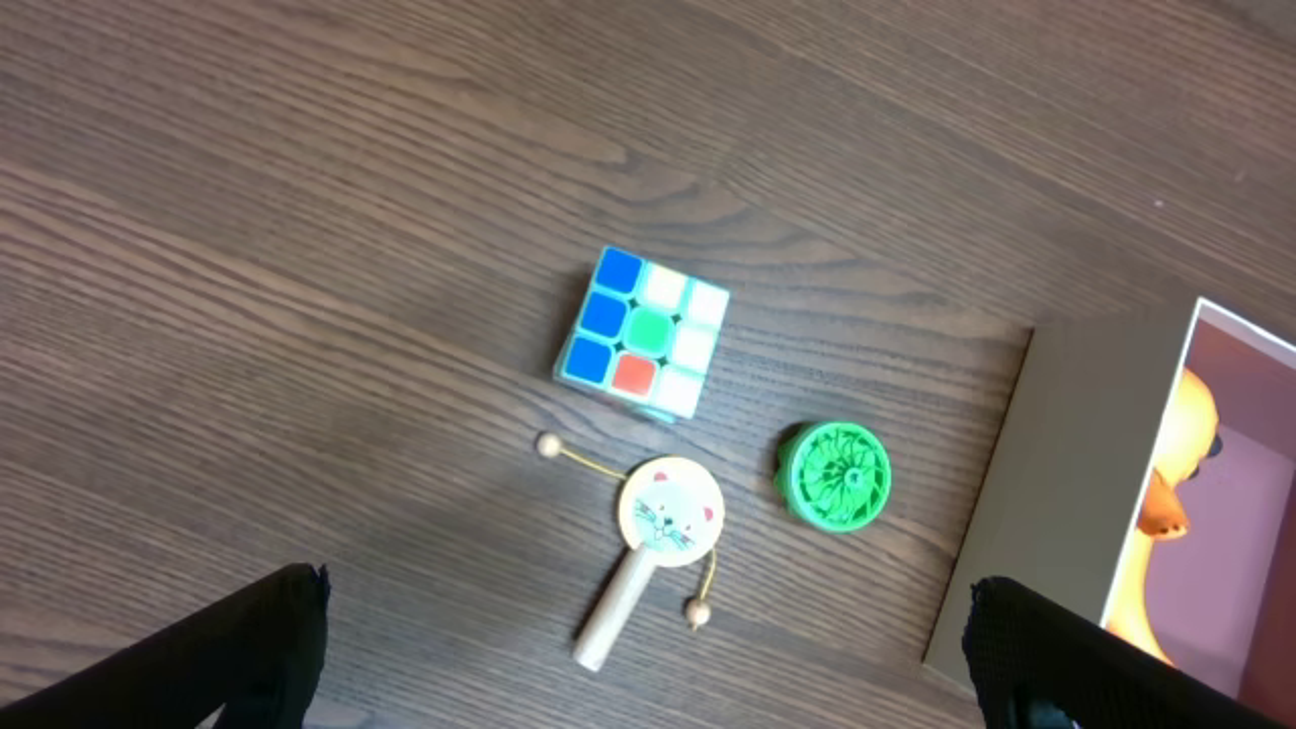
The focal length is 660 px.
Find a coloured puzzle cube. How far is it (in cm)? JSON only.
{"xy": [644, 333], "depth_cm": 26.3}
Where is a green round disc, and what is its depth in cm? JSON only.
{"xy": [835, 464], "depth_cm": 30.9}
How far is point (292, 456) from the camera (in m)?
0.287
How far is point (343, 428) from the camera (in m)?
0.292
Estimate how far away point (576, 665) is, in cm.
30.2
